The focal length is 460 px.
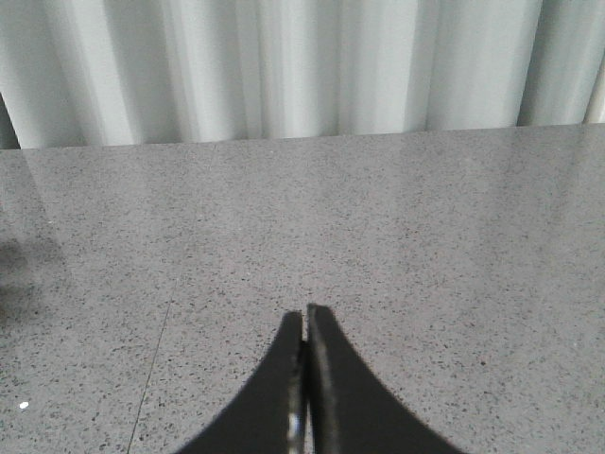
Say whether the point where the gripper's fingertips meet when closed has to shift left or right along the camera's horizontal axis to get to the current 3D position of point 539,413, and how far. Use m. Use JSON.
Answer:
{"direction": "right", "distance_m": 0.152}

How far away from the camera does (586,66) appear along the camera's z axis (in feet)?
2.160

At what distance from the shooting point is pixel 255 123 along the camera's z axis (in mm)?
692

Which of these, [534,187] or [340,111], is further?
[340,111]

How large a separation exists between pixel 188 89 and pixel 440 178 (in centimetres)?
36.5

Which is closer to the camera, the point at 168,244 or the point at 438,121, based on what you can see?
the point at 168,244

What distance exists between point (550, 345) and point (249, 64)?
0.494m

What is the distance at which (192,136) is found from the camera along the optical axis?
27.38 inches

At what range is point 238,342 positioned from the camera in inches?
14.06

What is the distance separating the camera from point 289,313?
4.39 inches

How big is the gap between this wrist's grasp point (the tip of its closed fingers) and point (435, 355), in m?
0.256

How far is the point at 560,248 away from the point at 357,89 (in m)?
0.350

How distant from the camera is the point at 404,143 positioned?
65.9 centimetres

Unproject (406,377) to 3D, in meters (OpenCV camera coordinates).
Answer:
(0.075, 0.113, 0.328)

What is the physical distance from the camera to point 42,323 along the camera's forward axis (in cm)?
38.0

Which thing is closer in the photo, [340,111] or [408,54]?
[408,54]

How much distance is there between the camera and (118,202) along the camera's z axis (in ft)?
1.766

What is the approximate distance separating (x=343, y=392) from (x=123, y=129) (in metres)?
0.656

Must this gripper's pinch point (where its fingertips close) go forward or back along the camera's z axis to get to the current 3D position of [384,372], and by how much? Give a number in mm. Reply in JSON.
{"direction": "forward", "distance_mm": 216}

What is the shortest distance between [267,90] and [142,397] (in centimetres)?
46.0

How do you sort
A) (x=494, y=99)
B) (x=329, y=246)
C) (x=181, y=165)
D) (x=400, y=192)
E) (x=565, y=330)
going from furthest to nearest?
(x=494, y=99)
(x=181, y=165)
(x=400, y=192)
(x=329, y=246)
(x=565, y=330)

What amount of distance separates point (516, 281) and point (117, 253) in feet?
1.214

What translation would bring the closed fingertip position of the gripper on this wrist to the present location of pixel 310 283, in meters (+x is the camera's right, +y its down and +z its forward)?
(0.007, 0.028, 0.296)

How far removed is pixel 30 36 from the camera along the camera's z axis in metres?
0.610

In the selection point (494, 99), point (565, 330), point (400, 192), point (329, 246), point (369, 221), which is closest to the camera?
point (565, 330)

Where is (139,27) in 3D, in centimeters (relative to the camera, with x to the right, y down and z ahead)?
(-20.7, -24.4, 60.9)

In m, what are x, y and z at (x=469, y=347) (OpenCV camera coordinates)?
(0.127, 0.098, 0.350)
